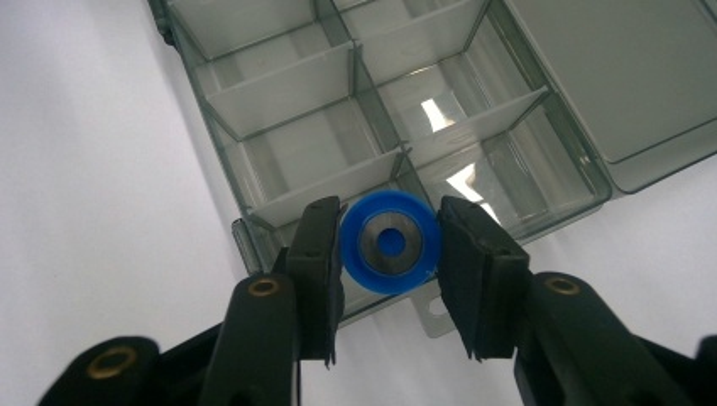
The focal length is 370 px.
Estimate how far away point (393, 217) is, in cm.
8.8
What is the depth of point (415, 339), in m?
0.166
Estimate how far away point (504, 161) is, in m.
0.181
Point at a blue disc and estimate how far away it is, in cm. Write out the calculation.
Pixel: (384, 202)
Edge pixels: (390, 190), (390, 293)
Size in pixels = 293 − 190 = 103 px
Physical size ≈ 2.5 cm
Depth = focal length × physical size ÷ size in pixels = 370 × 2.5 ÷ 103 = 9.0 cm
